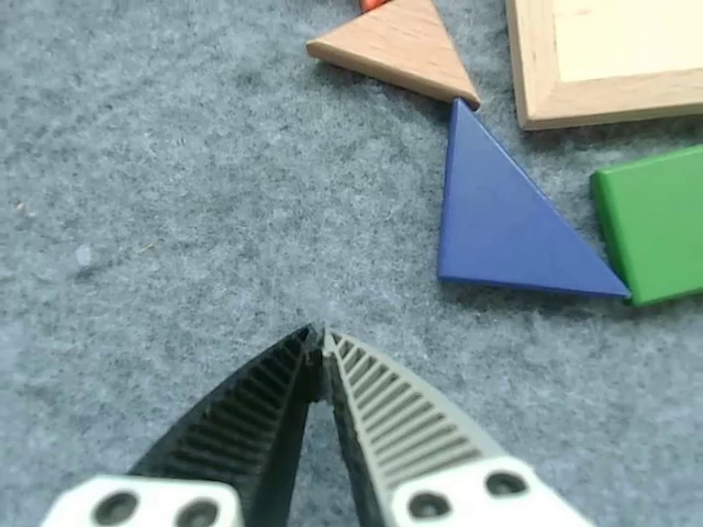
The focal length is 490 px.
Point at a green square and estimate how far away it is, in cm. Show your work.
Pixel: (658, 223)
Edge pixels: (644, 158), (672, 297)
Span in the image = √((672 − 644)² + (297 − 158)²) = 142 px
Physical span ≈ 3.4 cm
Distance from the camera = focal length × physical span ÷ span in the image = 490 × 3.4 ÷ 142 = 11.7 cm
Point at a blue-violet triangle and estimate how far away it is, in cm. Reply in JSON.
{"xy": [500, 225], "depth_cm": 12.2}
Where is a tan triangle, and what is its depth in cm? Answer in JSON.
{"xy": [398, 49], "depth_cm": 12.7}
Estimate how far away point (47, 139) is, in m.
0.141
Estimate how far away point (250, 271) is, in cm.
13.5
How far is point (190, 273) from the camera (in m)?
0.136
